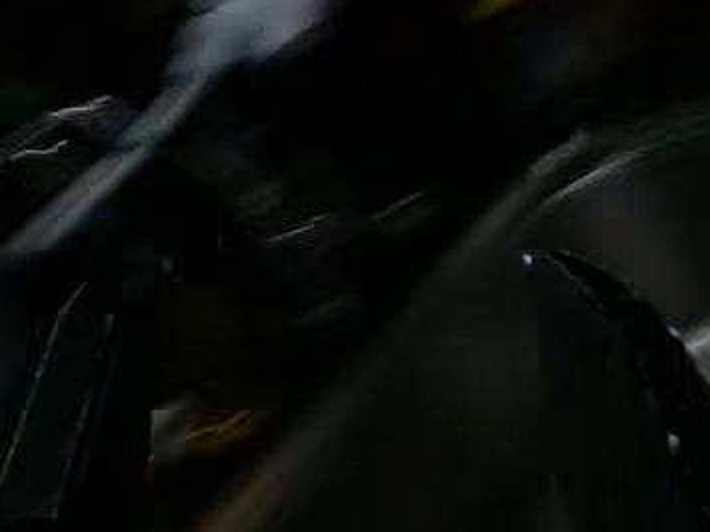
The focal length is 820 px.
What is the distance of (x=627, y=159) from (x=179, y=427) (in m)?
0.418

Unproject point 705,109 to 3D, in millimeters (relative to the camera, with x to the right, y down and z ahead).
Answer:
(272, -123, 649)

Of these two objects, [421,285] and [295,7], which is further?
[421,285]

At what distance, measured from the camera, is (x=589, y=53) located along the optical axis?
826 mm

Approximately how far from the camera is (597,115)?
2.412ft

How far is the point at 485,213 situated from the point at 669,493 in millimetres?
616

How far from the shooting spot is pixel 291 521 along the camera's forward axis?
1.643ft

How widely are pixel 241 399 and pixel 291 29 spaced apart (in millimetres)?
251

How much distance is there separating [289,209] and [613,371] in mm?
527

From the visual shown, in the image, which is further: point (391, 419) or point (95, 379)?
point (391, 419)

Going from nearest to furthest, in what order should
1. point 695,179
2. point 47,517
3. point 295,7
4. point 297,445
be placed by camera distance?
point 47,517 < point 295,7 < point 297,445 < point 695,179

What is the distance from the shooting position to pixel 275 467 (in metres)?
0.523

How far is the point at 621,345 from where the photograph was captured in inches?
3.38

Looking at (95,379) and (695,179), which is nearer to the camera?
(95,379)

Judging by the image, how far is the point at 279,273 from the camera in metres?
0.623

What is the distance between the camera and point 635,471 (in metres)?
0.082

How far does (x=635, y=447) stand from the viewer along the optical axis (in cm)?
8.2

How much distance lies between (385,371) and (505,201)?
200mm

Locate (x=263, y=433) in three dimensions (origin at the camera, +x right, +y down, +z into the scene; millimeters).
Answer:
(-62, 109, 548)

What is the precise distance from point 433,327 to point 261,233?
145 millimetres

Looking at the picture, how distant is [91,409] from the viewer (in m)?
0.075

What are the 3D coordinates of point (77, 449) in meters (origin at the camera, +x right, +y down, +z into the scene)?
(-0.024, 0.016, 0.072)

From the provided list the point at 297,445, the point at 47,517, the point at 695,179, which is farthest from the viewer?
the point at 695,179
